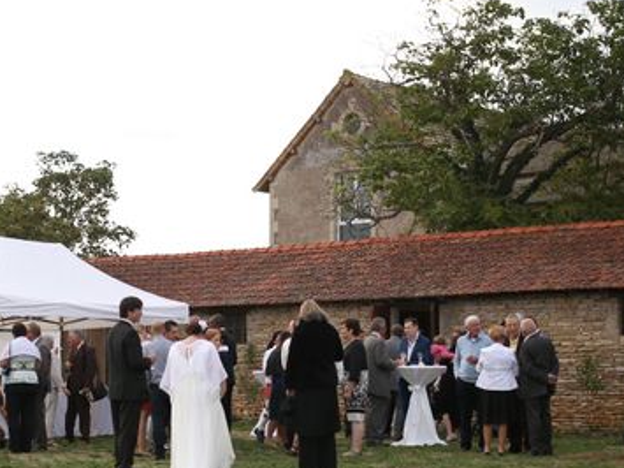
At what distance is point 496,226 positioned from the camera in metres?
31.4

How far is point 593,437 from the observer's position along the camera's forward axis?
2028 centimetres

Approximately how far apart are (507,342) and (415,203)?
47.8 feet

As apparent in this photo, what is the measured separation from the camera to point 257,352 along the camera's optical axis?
25118mm

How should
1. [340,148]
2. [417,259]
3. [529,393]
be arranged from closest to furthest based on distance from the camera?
[529,393] → [417,259] → [340,148]

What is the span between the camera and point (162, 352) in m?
17.3

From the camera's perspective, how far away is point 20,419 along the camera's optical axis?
17.5 metres

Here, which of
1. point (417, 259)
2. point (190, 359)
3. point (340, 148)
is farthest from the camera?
point (340, 148)

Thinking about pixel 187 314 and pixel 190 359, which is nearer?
pixel 190 359

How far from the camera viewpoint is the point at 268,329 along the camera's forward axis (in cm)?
2522

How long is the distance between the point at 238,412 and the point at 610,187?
12132 mm

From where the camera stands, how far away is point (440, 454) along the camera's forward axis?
1636 centimetres

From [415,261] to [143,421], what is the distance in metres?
8.32

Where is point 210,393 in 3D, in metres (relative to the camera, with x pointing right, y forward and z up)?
(-1.02, 12.75, -1.58)

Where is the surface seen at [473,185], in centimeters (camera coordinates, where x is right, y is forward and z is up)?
(411, 3274, 123)

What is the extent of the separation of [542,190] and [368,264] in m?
10.4

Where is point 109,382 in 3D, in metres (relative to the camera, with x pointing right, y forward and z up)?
(-2.16, 13.68, -1.59)

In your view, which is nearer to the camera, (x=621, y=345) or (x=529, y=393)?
(x=529, y=393)

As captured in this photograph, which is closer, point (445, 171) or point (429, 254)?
point (429, 254)

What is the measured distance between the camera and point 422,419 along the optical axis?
18219mm

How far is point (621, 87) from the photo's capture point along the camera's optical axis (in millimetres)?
32026

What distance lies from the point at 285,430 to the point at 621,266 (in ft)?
24.2

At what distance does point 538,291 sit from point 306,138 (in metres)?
17.8
